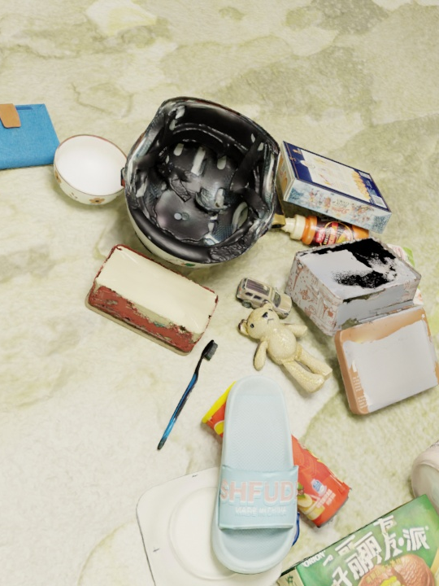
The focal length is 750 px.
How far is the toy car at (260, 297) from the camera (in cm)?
115.3
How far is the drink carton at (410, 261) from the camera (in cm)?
128.2
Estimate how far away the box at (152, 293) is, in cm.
104.5
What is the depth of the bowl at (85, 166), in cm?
112.1
